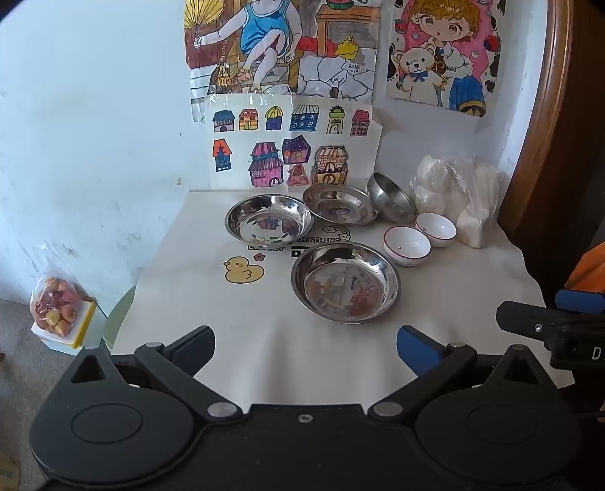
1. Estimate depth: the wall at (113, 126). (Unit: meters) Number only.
0.508
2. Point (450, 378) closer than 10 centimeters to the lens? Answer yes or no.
Yes.
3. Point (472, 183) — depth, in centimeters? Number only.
48.1
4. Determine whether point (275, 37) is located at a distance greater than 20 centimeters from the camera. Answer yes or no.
Yes.
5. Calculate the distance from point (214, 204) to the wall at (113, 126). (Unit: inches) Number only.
13.4
